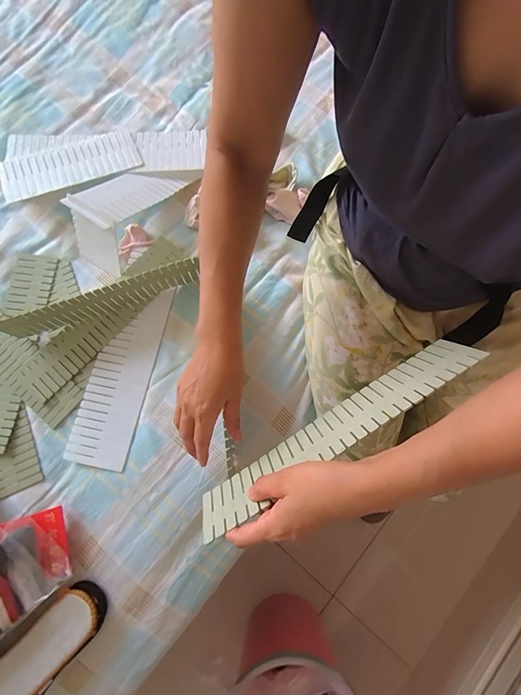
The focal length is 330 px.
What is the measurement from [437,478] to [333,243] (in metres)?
0.326

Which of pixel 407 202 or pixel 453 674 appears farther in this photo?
pixel 453 674

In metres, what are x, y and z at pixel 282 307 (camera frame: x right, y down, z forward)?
(0.037, -0.066, 0.534)

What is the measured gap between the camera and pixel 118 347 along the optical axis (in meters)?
0.513

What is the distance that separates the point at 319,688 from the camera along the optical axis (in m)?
0.562

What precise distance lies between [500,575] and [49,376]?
1.080 metres

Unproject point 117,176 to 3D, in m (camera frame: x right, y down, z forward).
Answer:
(-0.241, -0.286, 0.546)

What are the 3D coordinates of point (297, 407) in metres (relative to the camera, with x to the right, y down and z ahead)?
(0.057, 0.092, 0.500)

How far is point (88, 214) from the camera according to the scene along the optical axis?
0.477m

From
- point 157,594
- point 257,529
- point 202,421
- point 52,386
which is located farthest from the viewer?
point 52,386

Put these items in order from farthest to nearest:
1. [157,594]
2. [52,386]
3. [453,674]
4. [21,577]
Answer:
[453,674] > [52,386] > [157,594] > [21,577]

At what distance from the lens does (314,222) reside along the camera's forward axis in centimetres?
48.4

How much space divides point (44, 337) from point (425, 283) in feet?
1.838

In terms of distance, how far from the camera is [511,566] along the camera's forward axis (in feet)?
2.573

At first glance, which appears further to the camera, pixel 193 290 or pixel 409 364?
pixel 193 290

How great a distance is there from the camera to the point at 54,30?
2.184 feet

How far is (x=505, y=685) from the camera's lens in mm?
689

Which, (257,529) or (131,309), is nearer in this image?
(257,529)

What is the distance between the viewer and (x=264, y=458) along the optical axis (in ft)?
1.185

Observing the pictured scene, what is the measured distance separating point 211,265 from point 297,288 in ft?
0.753

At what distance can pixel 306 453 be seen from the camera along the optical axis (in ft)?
1.081

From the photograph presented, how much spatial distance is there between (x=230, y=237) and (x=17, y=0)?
84.4cm

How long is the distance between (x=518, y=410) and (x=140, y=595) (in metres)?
0.497
